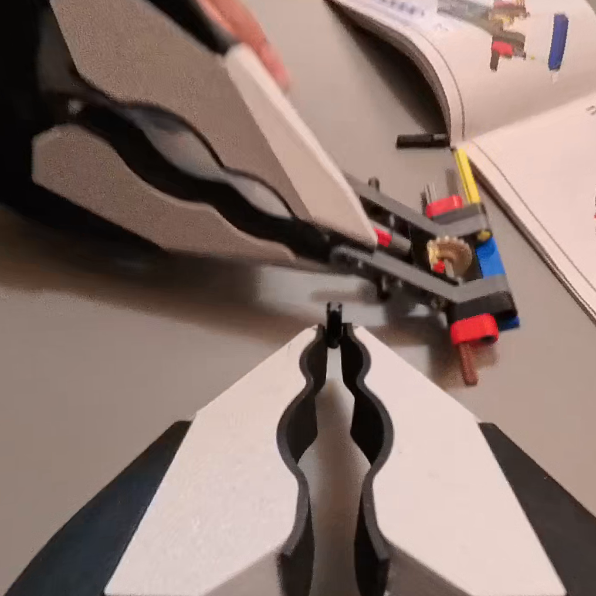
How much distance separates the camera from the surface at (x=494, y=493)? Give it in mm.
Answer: 72 millimetres
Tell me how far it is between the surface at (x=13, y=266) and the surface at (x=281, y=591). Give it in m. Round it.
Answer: 0.17 metres
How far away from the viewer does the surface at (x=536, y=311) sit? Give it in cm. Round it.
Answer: 19 centimetres
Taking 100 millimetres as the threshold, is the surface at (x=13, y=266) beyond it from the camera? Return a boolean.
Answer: true
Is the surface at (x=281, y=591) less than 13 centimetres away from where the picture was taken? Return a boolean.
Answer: true
